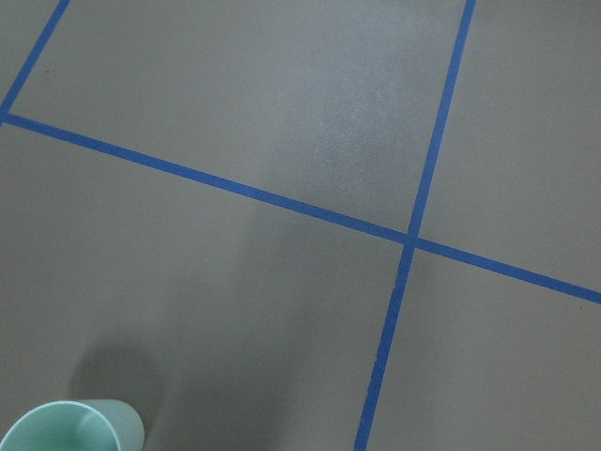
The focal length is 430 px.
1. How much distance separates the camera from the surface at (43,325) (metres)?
0.362 metres
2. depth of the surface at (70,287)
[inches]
14.6 inches
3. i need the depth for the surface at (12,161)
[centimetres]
39.7 centimetres
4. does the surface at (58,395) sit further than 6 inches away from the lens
Yes
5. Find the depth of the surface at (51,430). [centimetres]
31.1 centimetres
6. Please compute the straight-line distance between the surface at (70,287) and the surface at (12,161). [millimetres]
134 millimetres
